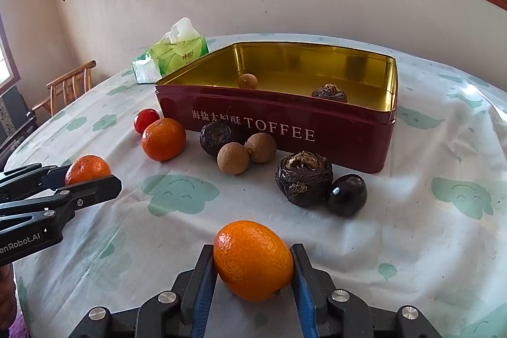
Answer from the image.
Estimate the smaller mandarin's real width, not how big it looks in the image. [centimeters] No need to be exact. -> Approx. 3 centimeters.
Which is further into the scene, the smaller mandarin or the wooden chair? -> The wooden chair.
